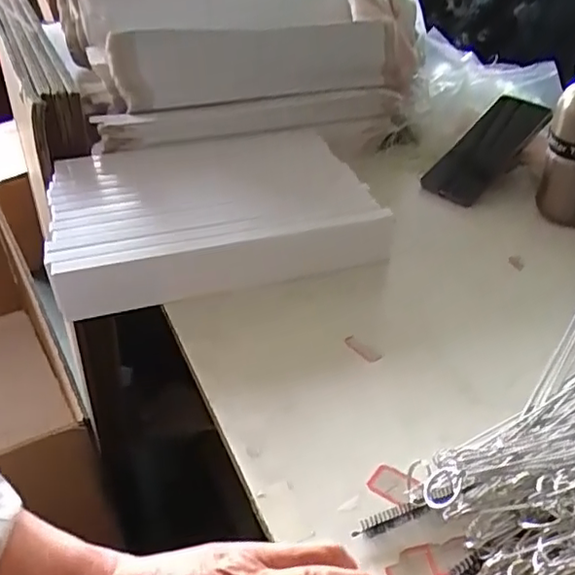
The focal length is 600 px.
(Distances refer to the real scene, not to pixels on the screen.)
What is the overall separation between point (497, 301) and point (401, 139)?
30.3 centimetres

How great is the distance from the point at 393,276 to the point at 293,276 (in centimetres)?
9.9

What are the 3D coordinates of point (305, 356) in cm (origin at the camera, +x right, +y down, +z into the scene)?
(1.7, 6.8, 58.5)

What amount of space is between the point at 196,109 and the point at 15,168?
1.24 metres

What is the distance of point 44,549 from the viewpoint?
0.29 m

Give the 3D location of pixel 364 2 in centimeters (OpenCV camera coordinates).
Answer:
(9.9, -36.7, 77.4)

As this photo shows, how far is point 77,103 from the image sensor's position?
770 millimetres

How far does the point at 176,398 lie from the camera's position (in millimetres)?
1051

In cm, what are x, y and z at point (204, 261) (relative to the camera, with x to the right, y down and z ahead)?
(-7.2, -2.3, 52.7)

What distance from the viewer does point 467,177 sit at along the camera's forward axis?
66.5cm

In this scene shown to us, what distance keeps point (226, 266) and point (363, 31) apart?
0.34m

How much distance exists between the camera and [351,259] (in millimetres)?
562

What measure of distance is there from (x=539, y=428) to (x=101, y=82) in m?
0.69

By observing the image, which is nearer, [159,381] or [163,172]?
[163,172]

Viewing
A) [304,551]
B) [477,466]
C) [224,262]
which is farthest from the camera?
[224,262]

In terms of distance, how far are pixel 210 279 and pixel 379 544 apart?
0.28m

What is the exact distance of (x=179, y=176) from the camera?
800mm

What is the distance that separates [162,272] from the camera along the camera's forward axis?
0.53 m

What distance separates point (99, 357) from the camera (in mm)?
993

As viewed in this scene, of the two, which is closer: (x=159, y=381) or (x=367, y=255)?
(x=367, y=255)

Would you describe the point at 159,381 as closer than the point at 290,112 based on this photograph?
No

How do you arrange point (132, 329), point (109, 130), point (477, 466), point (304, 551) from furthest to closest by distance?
1. point (132, 329)
2. point (109, 130)
3. point (477, 466)
4. point (304, 551)

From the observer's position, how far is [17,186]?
1.80m
